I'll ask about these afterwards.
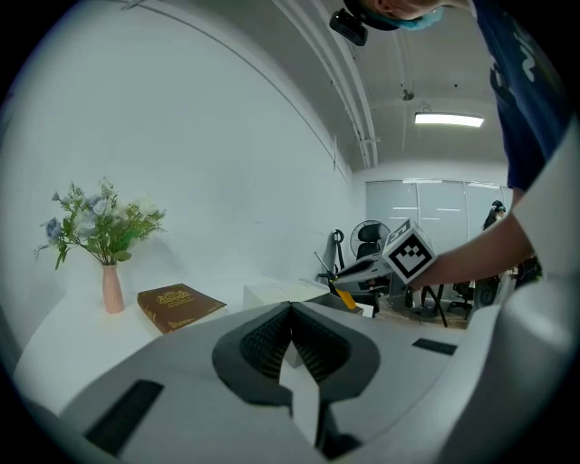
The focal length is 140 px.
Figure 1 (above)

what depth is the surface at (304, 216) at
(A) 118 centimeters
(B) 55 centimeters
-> A
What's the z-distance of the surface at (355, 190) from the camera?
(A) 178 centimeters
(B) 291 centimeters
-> B
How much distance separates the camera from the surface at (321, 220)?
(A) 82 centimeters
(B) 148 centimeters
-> B
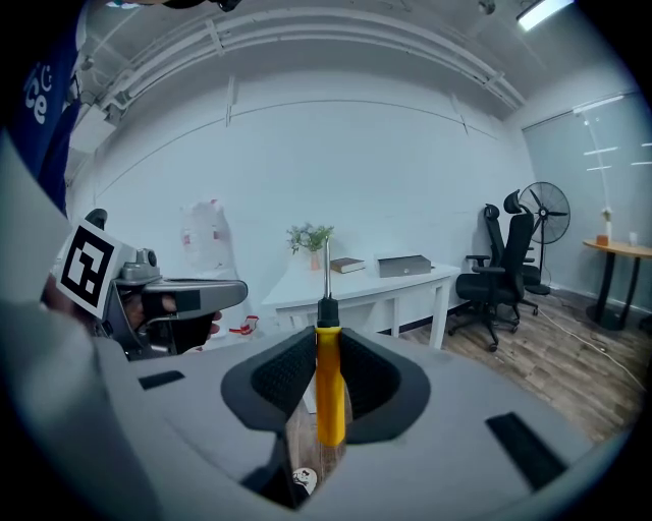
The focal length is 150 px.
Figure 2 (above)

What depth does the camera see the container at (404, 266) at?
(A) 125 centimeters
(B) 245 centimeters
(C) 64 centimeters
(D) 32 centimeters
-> C
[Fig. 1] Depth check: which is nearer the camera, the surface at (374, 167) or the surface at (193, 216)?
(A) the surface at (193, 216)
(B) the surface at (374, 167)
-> A
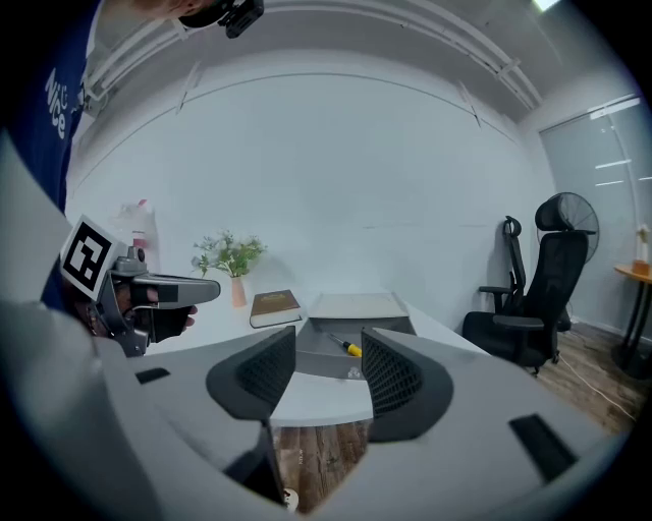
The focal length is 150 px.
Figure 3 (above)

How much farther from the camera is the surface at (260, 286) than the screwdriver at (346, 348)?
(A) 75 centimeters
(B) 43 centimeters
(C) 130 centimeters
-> B
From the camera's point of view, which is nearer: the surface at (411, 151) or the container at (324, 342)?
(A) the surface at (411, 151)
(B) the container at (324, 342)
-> B
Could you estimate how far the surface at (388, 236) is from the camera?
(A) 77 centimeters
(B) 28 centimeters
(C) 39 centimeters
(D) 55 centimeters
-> A
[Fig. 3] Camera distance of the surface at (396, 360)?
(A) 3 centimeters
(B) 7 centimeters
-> B
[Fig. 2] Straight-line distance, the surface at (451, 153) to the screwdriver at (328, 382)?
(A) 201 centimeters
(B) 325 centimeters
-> A
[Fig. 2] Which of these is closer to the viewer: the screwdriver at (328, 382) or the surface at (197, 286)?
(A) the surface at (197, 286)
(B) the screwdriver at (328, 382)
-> B
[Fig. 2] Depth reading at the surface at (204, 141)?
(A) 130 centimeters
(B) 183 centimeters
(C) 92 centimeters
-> C
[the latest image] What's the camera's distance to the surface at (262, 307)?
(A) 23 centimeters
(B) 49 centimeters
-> B
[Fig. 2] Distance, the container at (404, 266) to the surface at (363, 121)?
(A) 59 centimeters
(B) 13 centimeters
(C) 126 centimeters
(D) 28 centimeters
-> C
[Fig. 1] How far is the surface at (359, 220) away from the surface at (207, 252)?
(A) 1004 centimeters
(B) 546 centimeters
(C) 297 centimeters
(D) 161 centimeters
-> C
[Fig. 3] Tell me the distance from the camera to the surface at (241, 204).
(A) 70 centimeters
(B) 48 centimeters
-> A
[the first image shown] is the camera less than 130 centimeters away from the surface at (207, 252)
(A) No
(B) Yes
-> B
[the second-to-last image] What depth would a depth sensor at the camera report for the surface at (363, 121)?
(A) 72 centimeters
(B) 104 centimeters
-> B
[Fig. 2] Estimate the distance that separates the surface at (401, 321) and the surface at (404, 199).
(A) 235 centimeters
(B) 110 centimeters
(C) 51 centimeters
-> B
